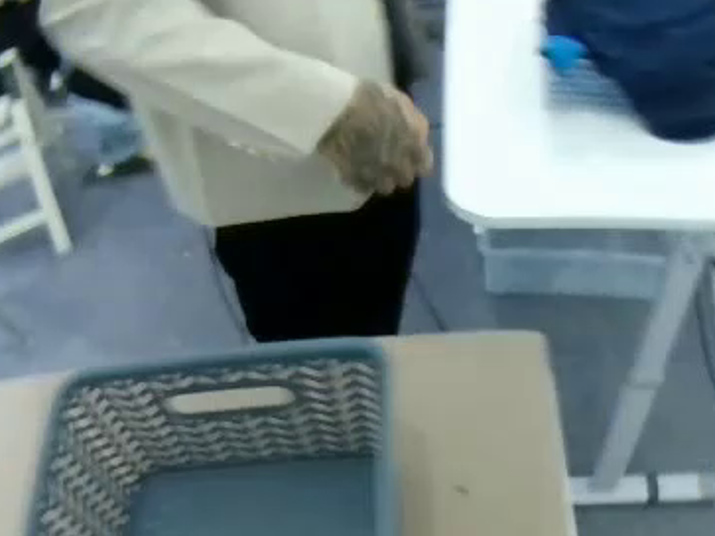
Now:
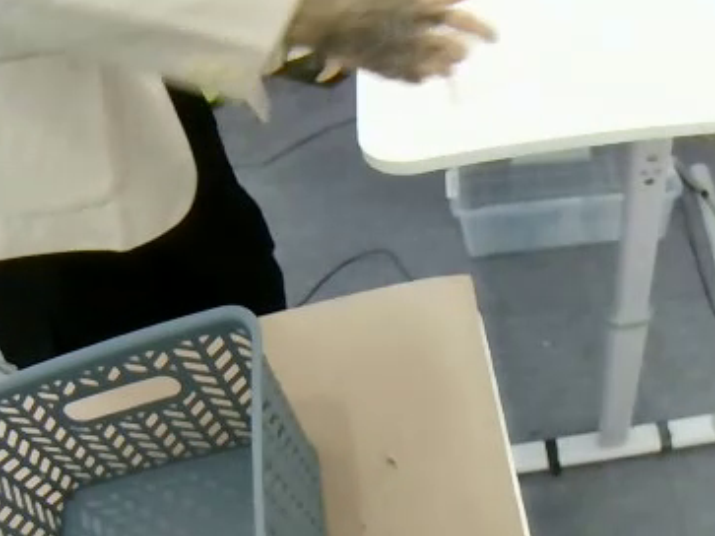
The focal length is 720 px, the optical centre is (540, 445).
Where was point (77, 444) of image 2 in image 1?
[172, 433]
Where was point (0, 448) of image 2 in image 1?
[96, 424]
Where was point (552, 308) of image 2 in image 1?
[559, 352]
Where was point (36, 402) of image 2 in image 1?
[147, 389]
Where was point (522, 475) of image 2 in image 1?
hidden
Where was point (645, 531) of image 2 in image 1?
out of view
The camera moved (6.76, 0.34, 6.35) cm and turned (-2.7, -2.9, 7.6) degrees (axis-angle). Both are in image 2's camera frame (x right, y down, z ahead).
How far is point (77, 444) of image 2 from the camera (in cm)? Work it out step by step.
In image 1: (172, 433)
Lens distortion: too large to triangulate
Depth ≈ 39.9 cm
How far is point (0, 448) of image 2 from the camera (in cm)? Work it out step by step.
In image 1: (96, 424)
Lens distortion: too large to triangulate
Depth ≈ 36.4 cm
